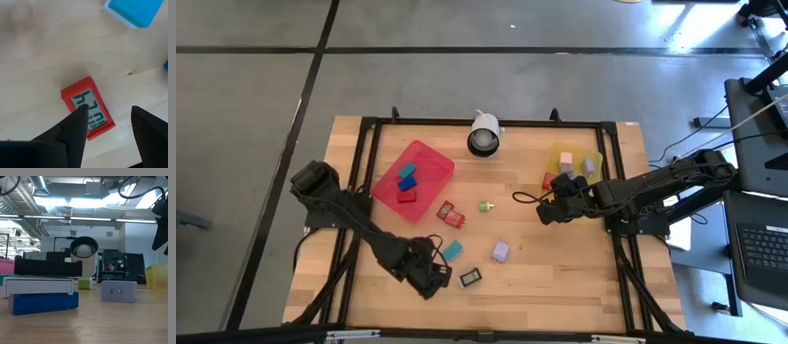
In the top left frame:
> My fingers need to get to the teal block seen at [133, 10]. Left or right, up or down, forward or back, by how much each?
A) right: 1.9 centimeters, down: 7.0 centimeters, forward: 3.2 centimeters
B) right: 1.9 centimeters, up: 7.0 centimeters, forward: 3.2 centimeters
B) right: 1.9 centimeters, up: 7.0 centimeters, forward: 3.2 centimeters
